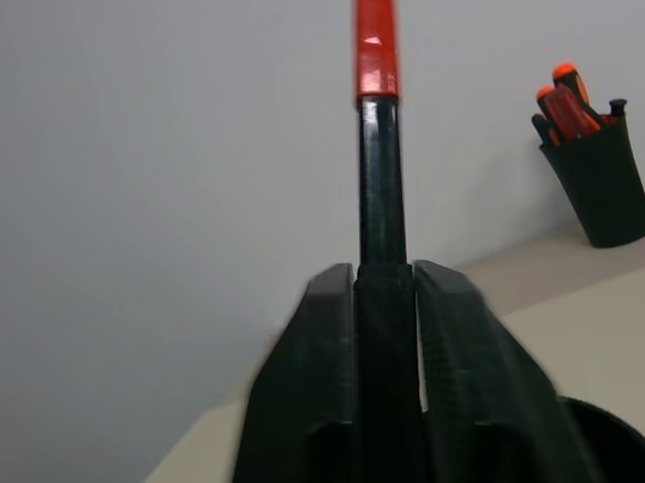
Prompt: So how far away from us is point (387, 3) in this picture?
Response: About 11.6cm.

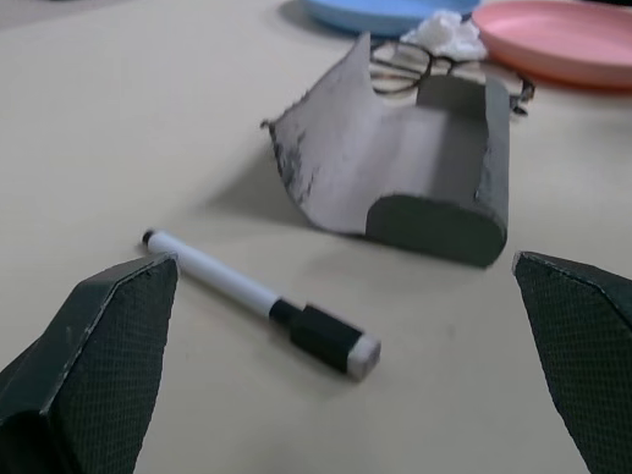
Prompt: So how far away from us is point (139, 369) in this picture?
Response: About 8.0cm.

